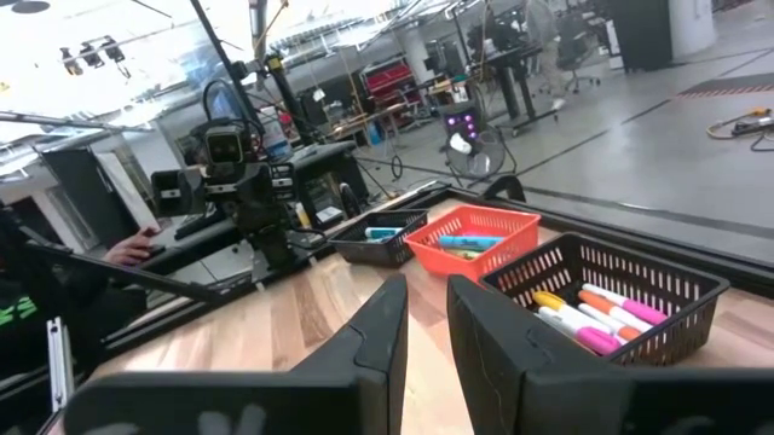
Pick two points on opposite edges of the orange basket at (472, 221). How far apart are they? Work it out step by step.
Actual size ~ 14.2 cm
Edge pixels: (425, 267), (523, 212)
Size in pixels = sqrt((523 - 425)**2 + (267 - 212)**2) = 112 px
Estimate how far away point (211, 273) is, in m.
0.993
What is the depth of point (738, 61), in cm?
383.5
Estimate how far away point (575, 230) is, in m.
0.487
